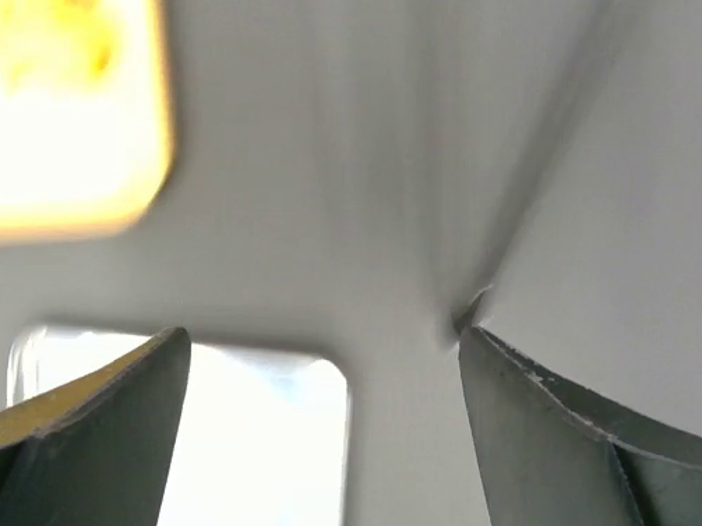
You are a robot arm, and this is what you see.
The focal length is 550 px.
depth to pixel (x=395, y=143): 26.0 centimetres.
farther from viewpoint pixel (x=140, y=292) vs pixel (x=598, y=57): Pixel (x=140, y=292).
estimated depth of pixel (x=191, y=200): 27.4 centimetres.
pixel (x=170, y=117) depth estimate: 26.6 centimetres.
pixel (x=337, y=38) distance from lens: 25.5 centimetres.
pixel (x=140, y=292) ↔ pixel (x=598, y=57) distance: 24.9 centimetres.
